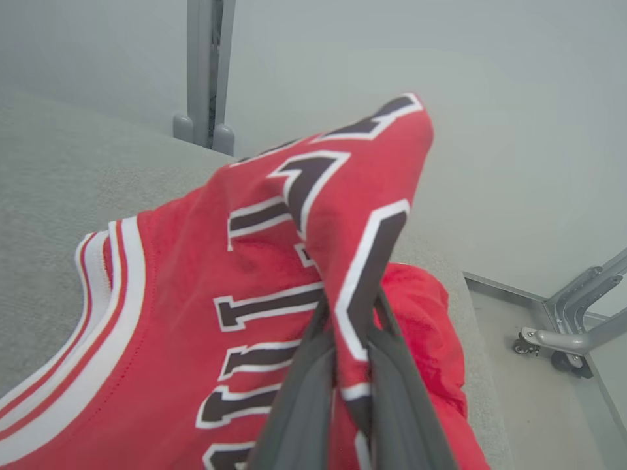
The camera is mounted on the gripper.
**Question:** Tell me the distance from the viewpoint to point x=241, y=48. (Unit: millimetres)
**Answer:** 567 mm

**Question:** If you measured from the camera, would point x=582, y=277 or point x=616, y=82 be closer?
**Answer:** point x=616, y=82

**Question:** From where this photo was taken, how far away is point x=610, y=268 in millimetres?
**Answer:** 701 mm

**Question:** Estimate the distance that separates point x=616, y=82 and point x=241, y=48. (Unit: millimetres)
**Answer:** 628 mm

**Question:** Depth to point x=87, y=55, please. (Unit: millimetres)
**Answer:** 598 mm

